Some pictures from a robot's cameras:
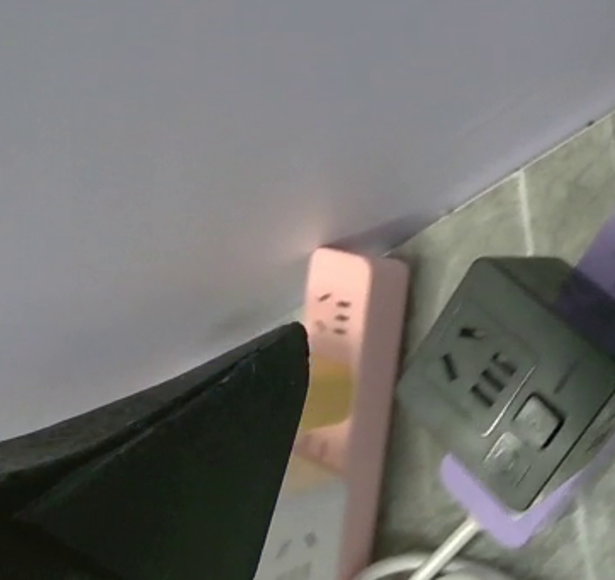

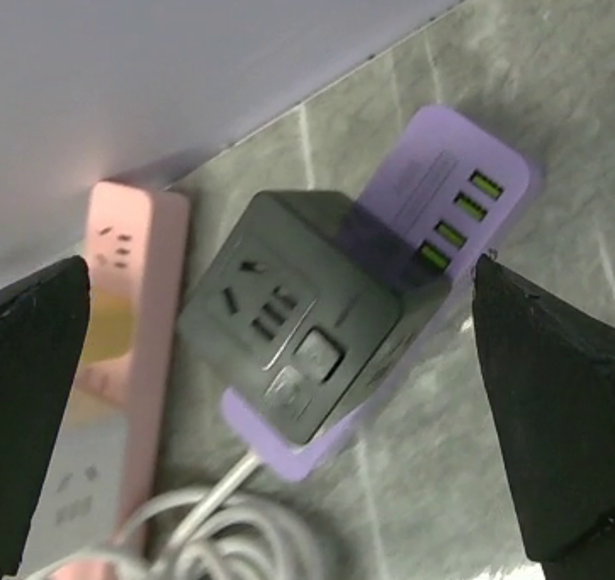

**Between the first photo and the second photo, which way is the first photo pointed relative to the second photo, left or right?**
left

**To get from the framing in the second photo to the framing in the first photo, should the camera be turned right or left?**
left

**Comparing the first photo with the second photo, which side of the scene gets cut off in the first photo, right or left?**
right

